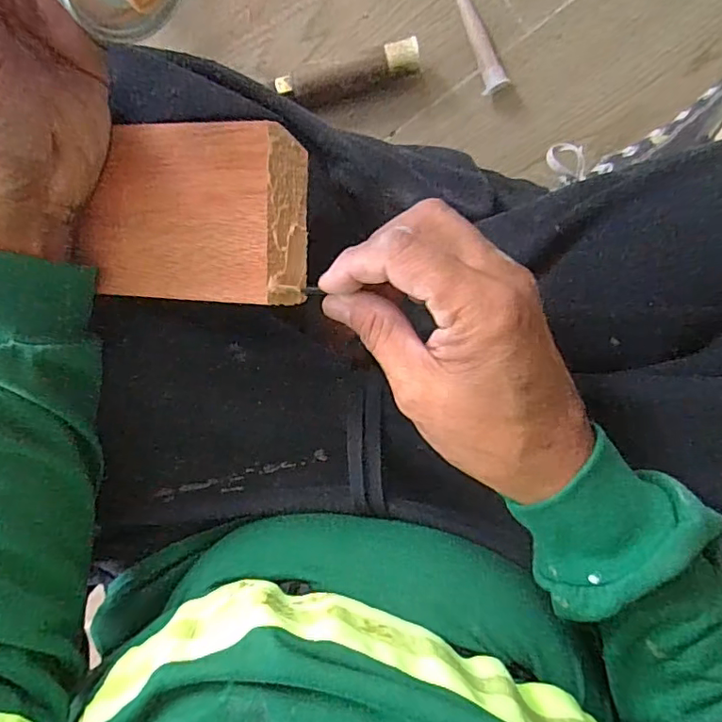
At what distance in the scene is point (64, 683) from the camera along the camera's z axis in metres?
0.285

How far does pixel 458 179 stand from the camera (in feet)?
1.278

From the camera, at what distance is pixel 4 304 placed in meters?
0.244

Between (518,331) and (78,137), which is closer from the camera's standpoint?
(518,331)

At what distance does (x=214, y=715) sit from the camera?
0.222 m

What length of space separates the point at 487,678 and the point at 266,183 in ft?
0.805

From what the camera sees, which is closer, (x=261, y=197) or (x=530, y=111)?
(x=261, y=197)

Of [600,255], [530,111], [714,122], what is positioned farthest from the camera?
[530,111]

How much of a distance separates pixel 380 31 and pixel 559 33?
145 millimetres

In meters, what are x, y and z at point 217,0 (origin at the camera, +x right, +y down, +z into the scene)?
(-0.121, -0.304, 0.448)

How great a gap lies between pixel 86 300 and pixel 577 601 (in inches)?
11.21

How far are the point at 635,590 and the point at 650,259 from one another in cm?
16.8

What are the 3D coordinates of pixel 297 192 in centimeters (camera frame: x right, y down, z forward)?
(-3.1, -8.1, 26.0)

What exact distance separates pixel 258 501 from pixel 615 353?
0.228m

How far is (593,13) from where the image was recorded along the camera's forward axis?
0.437 meters

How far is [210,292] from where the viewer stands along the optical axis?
0.890 ft

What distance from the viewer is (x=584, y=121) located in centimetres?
45.0

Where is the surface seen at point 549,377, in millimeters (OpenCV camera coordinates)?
(81, 7, 239)

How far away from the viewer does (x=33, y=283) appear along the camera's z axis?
25.4 cm

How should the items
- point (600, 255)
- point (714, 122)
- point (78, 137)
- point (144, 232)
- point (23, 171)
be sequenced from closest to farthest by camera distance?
1. point (23, 171)
2. point (78, 137)
3. point (144, 232)
4. point (600, 255)
5. point (714, 122)

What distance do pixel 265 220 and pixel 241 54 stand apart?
0.283 metres

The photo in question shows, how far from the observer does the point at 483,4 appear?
0.440m

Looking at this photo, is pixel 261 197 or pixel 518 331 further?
pixel 261 197
